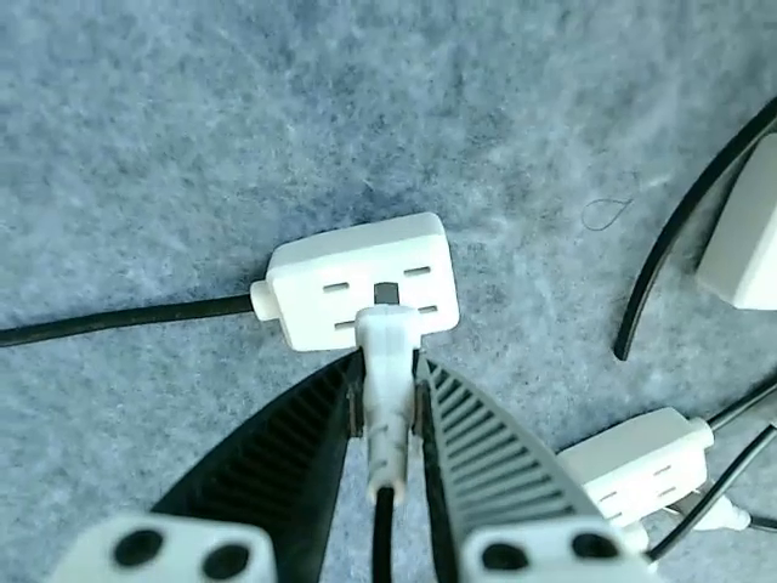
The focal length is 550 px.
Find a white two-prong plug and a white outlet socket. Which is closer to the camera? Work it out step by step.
White two-prong plug: pixel (386, 401), depth ~ 12.4 cm
White outlet socket: pixel (358, 282), depth ~ 16.8 cm
Compare the depths: 12.4 < 16.8
Answer: white two-prong plug
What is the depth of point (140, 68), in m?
0.144
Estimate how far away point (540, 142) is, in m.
0.178
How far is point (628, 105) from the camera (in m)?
0.179
